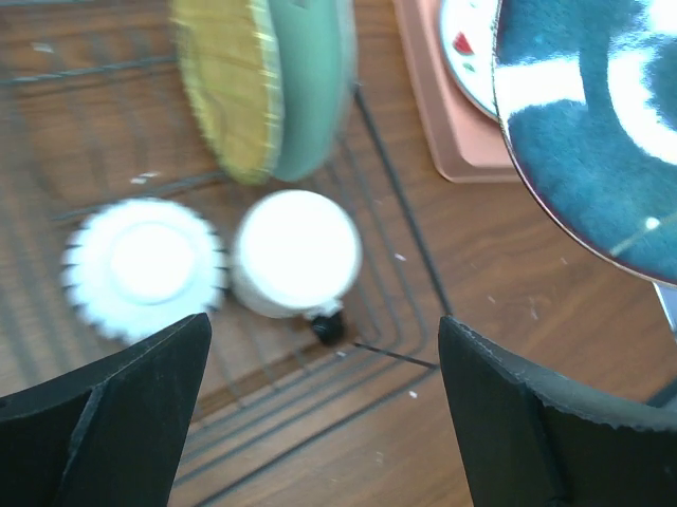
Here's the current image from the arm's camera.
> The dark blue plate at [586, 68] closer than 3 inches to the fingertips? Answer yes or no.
No.
